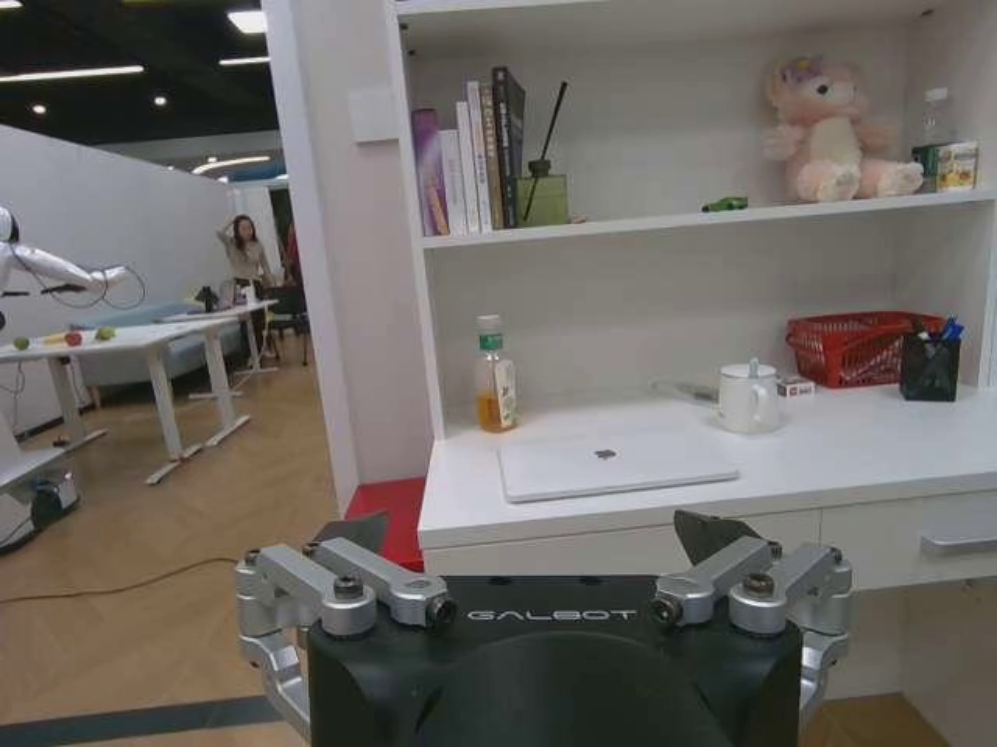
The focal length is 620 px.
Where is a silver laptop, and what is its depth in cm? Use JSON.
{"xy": [541, 470], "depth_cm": 87.0}
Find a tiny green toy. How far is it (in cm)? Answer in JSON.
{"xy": [732, 203], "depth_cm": 106.0}
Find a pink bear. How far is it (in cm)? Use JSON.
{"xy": [826, 140], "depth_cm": 109.8}
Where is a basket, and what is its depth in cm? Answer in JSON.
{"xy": [846, 350], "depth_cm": 112.7}
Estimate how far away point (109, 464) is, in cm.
353.7
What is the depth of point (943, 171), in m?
1.065
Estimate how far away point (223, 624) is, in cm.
189.7
